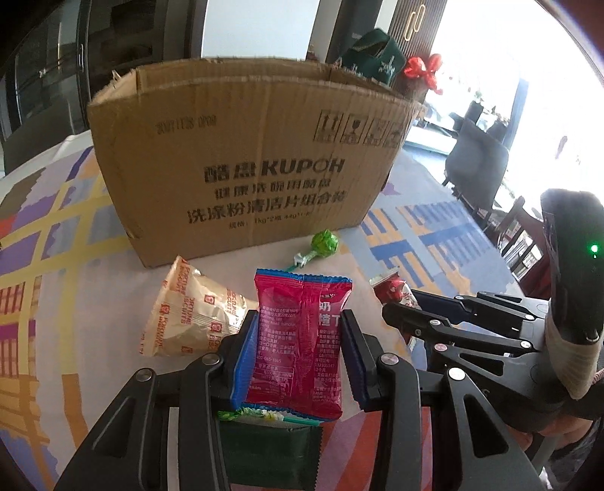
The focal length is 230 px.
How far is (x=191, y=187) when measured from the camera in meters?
0.133

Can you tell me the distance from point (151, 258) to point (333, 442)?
201 mm

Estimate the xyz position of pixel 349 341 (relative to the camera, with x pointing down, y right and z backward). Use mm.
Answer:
(38, 22, -97)

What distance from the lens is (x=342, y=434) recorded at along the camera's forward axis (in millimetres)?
129

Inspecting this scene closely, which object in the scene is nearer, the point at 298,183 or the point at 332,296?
the point at 332,296

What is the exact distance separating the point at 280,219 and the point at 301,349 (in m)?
0.117

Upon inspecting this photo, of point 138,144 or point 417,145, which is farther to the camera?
point 417,145

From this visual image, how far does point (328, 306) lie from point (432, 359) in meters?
0.065

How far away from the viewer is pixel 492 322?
0.125 metres

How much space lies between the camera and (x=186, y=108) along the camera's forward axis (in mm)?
90

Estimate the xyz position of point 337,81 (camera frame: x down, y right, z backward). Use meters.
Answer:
(-0.208, 0.045, -0.216)

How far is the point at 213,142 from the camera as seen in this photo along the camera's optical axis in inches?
4.49

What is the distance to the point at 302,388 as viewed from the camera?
99mm

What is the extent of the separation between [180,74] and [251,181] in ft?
0.525

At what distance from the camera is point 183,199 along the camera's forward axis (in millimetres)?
137

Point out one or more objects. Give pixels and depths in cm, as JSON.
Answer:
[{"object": "dark green packet", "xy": [269, 449], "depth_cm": 11.0}, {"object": "pink-red snack packet", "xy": [302, 340], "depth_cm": 11.0}, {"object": "cardboard box", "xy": [245, 166], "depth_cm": 13.7}, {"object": "cream biscuit bag", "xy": [188, 313], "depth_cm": 12.2}]

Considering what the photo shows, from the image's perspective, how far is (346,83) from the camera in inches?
8.15

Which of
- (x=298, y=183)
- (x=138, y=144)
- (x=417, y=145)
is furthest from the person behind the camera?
(x=417, y=145)
